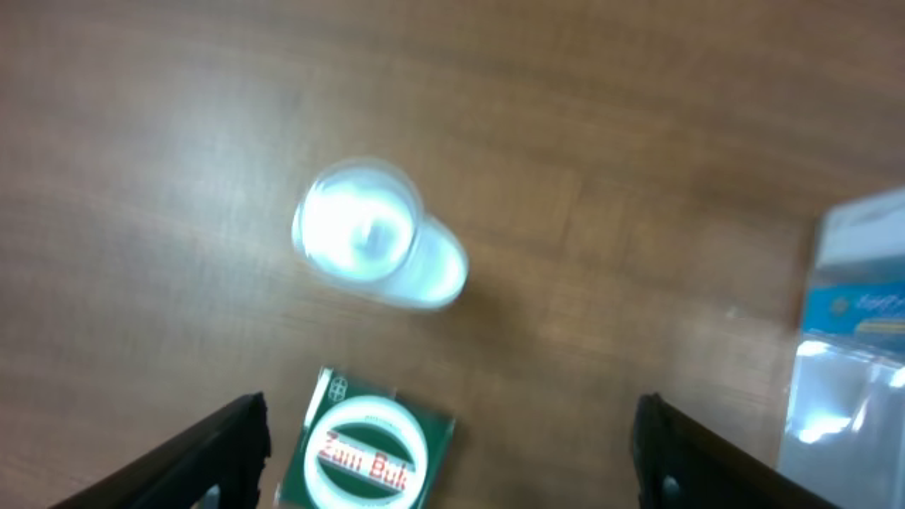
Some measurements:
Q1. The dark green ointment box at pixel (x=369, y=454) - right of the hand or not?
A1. nope

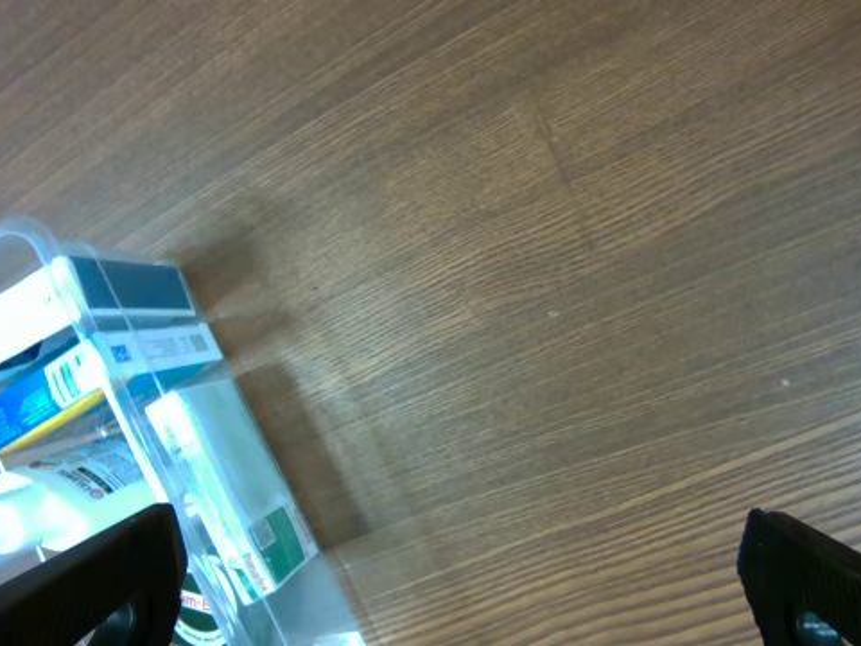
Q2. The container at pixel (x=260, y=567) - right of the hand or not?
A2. nope

